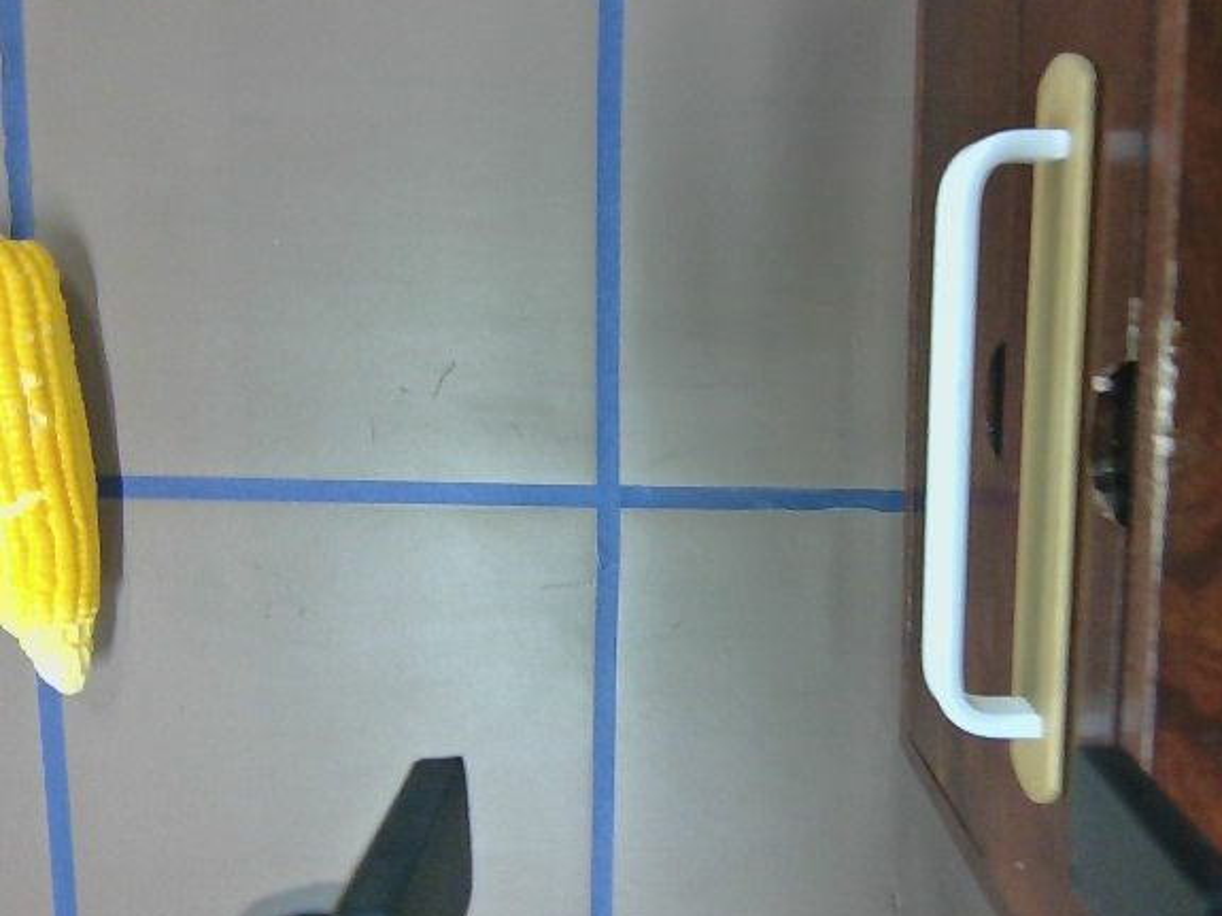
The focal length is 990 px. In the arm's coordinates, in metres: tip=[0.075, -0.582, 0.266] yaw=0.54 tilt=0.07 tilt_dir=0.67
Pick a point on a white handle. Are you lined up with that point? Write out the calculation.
White handle: pixel (985, 715)
Where the gripper would land: (672, 487)
Offset right in the picture ≈ 0.077 m
Offset up in the picture ≈ -0.038 m
Picture right, in the arm's axes = (cos(yaw), sin(yaw)) = (cos(0.54), sin(0.54)) = (0.858, 0.514)
Picture up, in the arm's axes = (-sin(yaw), cos(yaw)) = (-0.514, 0.858)
Move = offset right × picture right + offset up × picture up = 0.077 × (0.858, 0.514) + (-0.038) × (-0.514, 0.858) = (0.086, 0.007) m
New position = tip + move = (0.075, -0.582) + (0.086, 0.007) = (0.161, -0.575) m
Distance to move = √(0.086² + 0.007²) = 0.086 m
Lined up (within 0.02 m)? 0.086 ≥ 0.02, so no
